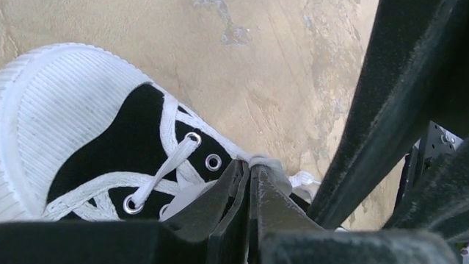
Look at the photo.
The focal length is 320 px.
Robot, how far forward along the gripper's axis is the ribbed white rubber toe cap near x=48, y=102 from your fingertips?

The ribbed white rubber toe cap near x=48, y=102: 0.9 cm.

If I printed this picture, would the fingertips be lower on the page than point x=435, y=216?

No.

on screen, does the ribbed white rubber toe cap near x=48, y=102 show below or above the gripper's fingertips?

The ribbed white rubber toe cap near x=48, y=102 appears above the gripper's fingertips in the picture.

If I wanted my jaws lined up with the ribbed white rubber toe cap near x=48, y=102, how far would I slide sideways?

It comes to 8.3 cm to the left.

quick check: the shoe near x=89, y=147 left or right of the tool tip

Should be left.

